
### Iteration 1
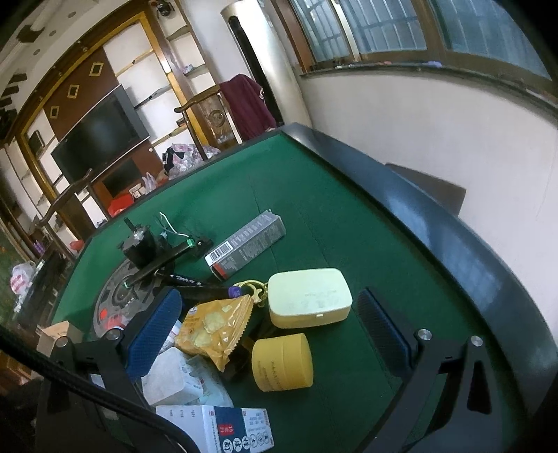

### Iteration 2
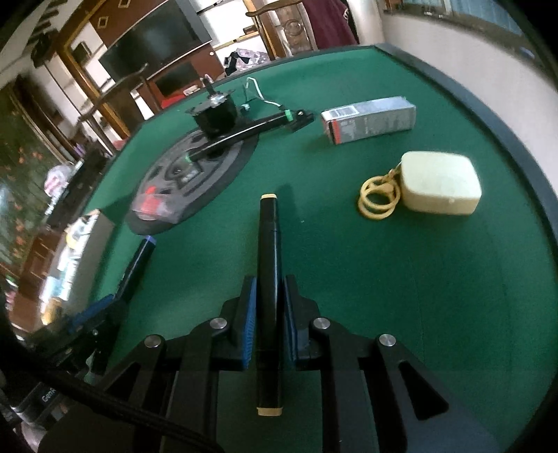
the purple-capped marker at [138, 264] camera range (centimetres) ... 18.5
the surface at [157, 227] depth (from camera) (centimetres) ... 22.1
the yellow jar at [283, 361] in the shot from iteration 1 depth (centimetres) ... 11.1
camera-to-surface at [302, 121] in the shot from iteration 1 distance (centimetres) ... 171.4
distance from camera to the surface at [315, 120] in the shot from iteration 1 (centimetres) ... 174.1
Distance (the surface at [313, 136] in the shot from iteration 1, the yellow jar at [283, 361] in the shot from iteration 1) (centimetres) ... 46.2
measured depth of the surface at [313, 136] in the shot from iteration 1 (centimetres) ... 45.5
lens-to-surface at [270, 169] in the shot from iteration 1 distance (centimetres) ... 41.3
